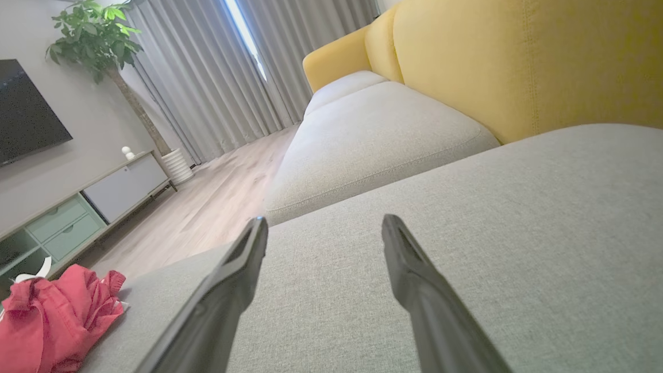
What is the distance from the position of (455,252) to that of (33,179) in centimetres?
290.7

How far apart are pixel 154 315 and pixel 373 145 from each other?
1.735 ft

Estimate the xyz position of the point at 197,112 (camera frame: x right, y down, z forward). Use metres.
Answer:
(-1.756, -0.968, 3.678)

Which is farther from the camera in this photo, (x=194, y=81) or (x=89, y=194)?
(x=194, y=81)

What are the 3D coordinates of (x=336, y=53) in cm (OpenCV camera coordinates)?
(4.0, -118.8, 259.9)

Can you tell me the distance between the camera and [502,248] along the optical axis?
0.807 ft

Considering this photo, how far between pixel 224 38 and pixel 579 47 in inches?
143.94

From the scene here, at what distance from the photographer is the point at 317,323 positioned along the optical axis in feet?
0.795

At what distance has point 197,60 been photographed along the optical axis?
11.287 feet

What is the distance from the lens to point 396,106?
909mm

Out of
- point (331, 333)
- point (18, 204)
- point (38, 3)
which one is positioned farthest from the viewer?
point (38, 3)

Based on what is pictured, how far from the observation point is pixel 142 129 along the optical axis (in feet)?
10.534

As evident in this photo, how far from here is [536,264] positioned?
221mm

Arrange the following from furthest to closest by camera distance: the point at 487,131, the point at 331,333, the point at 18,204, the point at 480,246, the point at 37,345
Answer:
the point at 18,204 > the point at 487,131 > the point at 37,345 > the point at 480,246 > the point at 331,333

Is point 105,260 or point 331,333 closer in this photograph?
point 331,333

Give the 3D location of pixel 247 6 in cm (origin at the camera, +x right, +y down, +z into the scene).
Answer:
(-94.0, -201.7, 321.3)

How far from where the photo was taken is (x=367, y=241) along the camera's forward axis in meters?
0.319

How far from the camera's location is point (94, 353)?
1.078 ft

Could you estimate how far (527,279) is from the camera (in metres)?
0.212

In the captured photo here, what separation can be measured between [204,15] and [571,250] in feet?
13.116

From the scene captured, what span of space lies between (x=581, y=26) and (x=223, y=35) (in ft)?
12.012

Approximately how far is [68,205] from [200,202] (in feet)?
2.846

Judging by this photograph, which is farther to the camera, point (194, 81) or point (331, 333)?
point (194, 81)
